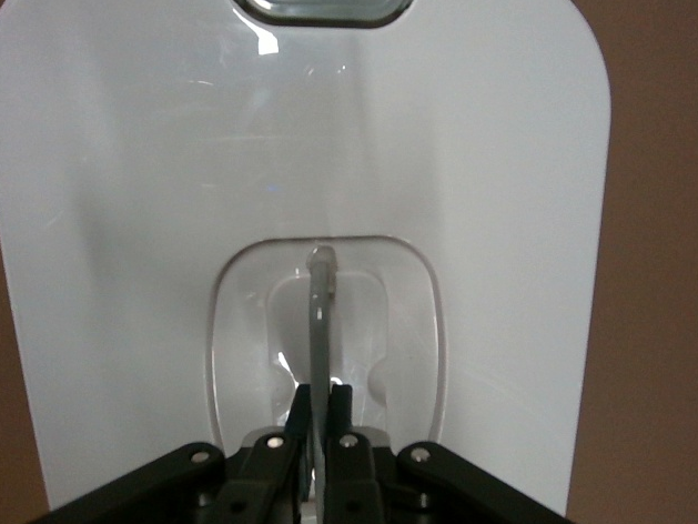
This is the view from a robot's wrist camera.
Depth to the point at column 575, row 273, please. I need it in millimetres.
approximately 225 mm
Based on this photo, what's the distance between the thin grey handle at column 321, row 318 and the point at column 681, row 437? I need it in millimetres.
approximately 249 mm
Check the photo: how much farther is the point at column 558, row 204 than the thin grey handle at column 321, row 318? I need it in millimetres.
approximately 38 mm
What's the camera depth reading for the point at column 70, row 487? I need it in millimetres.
approximately 212 mm
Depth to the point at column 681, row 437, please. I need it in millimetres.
approximately 262 mm
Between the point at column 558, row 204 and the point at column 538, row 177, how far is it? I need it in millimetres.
approximately 18 mm
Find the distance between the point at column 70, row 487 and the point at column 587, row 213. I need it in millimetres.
approximately 294 mm
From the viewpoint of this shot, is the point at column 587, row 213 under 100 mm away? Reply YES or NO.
NO
